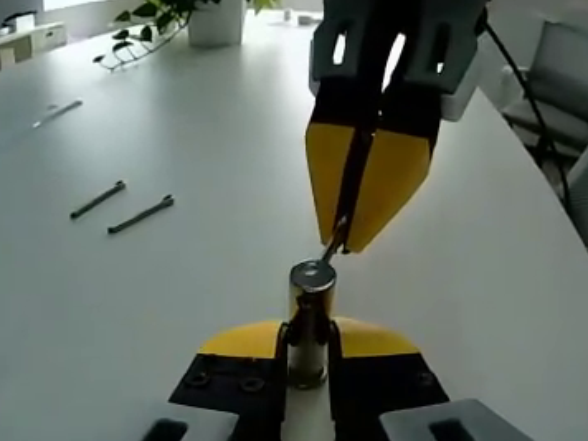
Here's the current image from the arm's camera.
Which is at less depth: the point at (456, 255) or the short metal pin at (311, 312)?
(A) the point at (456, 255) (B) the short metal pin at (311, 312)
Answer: (B)
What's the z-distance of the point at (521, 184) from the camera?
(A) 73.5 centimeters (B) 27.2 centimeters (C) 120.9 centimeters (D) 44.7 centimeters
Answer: (B)
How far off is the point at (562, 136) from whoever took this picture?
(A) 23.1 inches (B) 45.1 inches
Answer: (B)
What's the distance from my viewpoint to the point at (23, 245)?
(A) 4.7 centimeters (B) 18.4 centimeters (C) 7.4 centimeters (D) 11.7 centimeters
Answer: (B)
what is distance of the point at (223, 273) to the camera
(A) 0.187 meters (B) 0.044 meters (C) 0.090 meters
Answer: (A)
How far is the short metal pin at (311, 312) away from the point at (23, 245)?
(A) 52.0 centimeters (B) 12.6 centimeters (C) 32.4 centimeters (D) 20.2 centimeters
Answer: (D)
